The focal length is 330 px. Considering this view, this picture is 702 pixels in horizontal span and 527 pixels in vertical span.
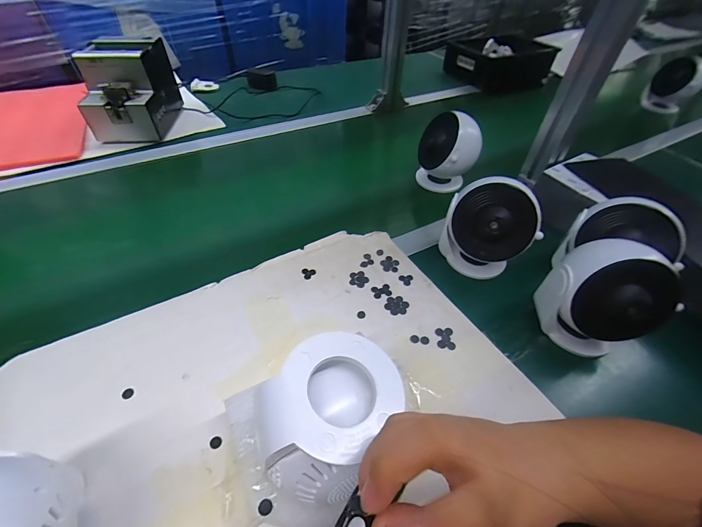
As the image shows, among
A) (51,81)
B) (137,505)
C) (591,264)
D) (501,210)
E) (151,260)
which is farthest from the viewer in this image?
(151,260)

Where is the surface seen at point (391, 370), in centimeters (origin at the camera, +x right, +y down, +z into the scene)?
(2.9, 7.7, 23.8)

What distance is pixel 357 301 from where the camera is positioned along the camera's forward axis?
422 millimetres

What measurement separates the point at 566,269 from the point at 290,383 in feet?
1.013

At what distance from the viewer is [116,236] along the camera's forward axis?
3.663 feet

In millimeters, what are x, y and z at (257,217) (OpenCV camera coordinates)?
(-380, -185, 1346)

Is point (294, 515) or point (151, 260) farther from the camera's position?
point (151, 260)

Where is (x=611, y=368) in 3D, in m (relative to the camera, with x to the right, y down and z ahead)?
(0.293, 0.118, 0.373)

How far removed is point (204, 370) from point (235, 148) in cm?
104.5

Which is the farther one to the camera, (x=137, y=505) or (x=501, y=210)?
(x=501, y=210)

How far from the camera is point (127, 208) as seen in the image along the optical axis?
1.098 m

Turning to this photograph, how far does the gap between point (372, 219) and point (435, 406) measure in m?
0.822

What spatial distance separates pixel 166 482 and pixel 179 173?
3.583 feet

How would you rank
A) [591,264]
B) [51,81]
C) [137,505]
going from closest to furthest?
[137,505], [591,264], [51,81]

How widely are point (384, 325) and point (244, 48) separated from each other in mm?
1040

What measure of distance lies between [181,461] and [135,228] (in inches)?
42.08

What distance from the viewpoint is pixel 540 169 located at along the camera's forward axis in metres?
0.536

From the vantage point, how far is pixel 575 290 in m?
0.338

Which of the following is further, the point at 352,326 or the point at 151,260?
the point at 151,260

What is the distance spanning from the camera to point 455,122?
0.545 metres

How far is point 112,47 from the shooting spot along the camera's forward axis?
66.2 cm

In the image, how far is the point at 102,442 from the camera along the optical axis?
30.4cm

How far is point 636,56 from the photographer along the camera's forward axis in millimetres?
1340
